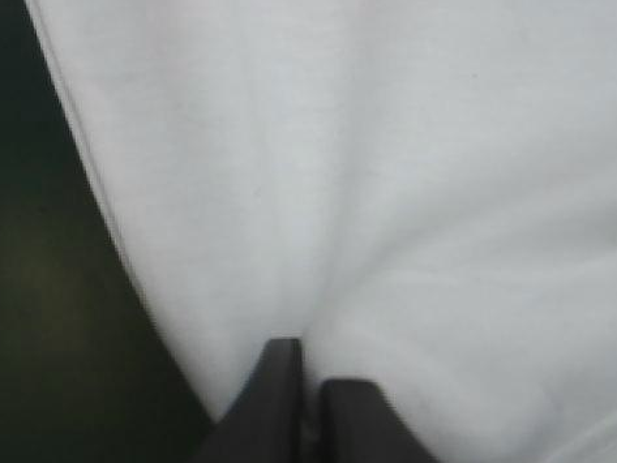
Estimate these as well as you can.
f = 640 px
Prompt: If you measured straight from the spot at pixel 397,448 to the spot at pixel 364,455 with a ruler, what would you get? Reply in plain English.
Response: That's roughly 0.5 centimetres.

Prompt: If you measured straight from the spot at pixel 385,457 to the spot at pixel 252,425 with a ruler, what would you get? Reply in plain English.
Response: That's roughly 1.8 centimetres.

Prompt: Estimate how far from the lens the spot at pixel 364,455 is. Reply in plain English.
Response: Somewhere near 7.9 centimetres.

Prompt: Depth ordering question: the spot at pixel 34,384 in front of the spot at pixel 385,457 relative to the camera? (yes/no)
Response: no

Prompt: Tell me the distance from the viewpoint to the spot at pixel 252,425. Reply in plain English.
Response: I'd say 8.6 centimetres.

